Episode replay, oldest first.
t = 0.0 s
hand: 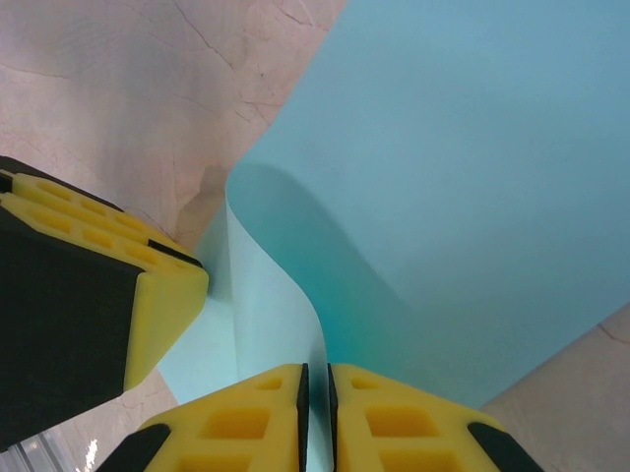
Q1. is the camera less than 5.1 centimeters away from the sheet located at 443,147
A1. nope

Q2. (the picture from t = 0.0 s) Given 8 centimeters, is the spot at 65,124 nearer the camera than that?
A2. nope

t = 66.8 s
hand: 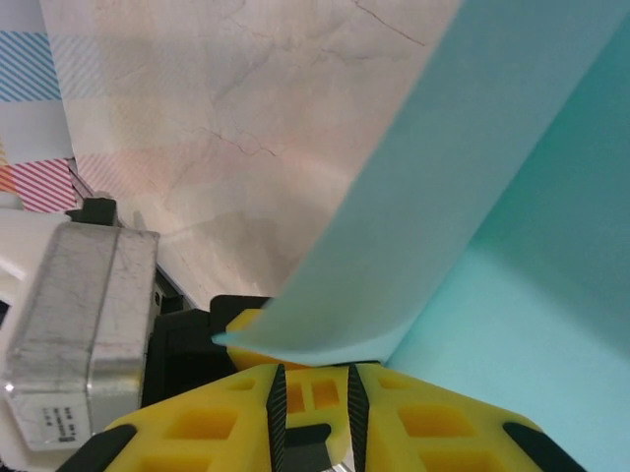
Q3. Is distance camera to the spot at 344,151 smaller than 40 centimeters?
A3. yep

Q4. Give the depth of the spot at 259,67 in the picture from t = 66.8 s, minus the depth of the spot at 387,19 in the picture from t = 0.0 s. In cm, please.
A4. 7.7 centimeters

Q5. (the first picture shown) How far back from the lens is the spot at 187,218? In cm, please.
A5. 14.4 centimeters

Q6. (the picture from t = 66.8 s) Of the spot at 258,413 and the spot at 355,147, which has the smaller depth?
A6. the spot at 258,413

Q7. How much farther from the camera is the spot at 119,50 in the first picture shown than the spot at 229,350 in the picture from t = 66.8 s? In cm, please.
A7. 2.4 centimeters

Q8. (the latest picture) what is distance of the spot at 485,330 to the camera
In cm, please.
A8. 12.3 centimeters

